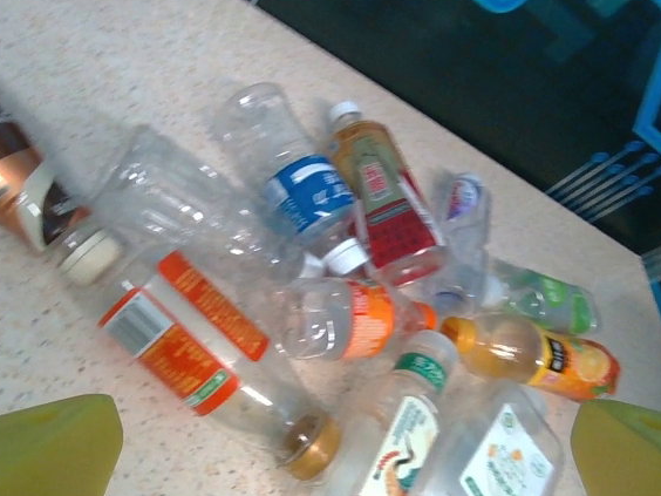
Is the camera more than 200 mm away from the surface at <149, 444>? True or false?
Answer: true
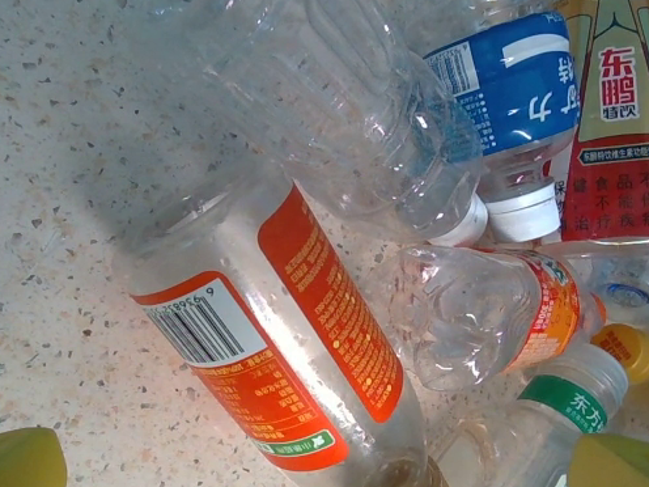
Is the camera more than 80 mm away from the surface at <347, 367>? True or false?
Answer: true
